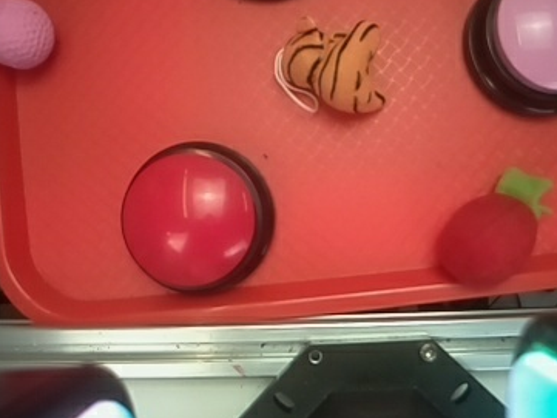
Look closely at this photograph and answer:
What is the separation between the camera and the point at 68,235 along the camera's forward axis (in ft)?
0.985

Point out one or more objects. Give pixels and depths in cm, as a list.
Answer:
- red tray (34, 276): 29.7 cm

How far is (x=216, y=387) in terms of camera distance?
0.949 feet

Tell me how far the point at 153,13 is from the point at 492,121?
0.209 m

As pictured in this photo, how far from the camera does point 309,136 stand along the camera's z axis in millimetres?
294

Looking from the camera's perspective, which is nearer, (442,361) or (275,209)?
(442,361)

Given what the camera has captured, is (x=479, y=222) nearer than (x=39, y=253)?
Yes

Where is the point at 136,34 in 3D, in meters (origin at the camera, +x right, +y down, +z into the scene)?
(-0.083, -0.102, 0.304)

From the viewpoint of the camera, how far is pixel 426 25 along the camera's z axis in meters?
0.292

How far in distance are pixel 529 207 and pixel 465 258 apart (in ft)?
0.147

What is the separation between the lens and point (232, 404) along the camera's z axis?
0.287 metres

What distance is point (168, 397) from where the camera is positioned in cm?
29.0

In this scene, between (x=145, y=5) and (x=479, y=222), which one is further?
(x=145, y=5)

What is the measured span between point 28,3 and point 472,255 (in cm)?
27.6

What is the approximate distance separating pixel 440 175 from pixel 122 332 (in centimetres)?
20.1

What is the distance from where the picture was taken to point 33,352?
298mm

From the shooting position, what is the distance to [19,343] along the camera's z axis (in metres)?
0.298

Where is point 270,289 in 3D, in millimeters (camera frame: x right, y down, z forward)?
(-5, 45, 289)
